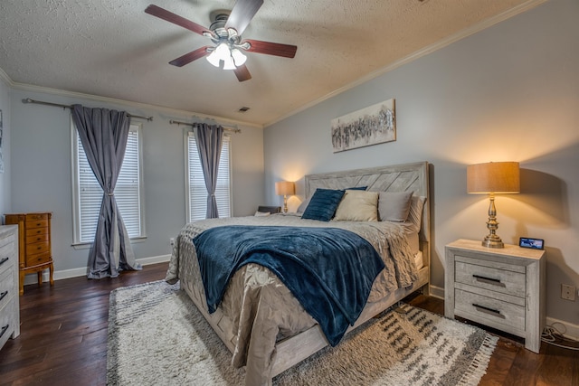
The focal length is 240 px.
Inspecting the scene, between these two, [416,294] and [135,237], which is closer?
[416,294]

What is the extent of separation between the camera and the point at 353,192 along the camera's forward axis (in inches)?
115

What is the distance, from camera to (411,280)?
2.13 m

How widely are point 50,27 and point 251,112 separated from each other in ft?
9.10

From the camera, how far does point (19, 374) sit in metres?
1.51

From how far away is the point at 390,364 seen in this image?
152 cm

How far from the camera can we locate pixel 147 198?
403 cm

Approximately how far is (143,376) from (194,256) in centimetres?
95

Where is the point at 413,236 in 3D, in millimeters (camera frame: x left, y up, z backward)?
(-1267, -442, -2461)

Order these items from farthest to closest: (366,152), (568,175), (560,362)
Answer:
(366,152)
(568,175)
(560,362)

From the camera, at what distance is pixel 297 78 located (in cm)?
322

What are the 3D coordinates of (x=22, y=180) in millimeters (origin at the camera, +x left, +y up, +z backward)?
(3516, 167, -3178)

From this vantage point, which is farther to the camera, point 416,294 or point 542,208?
point 416,294

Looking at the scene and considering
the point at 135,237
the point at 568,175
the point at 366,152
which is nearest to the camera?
the point at 568,175

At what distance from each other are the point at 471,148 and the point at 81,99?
16.6 feet

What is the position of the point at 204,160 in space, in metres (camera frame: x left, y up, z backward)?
(1.56, 0.60, -4.46)

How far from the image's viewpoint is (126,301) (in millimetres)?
2521

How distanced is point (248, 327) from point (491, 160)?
96.9 inches

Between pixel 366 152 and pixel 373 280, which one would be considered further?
pixel 366 152

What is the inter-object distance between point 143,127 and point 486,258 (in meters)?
4.75

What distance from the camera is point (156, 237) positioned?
409 centimetres

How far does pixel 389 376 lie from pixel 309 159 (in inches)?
127

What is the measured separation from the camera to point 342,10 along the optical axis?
2.05 m
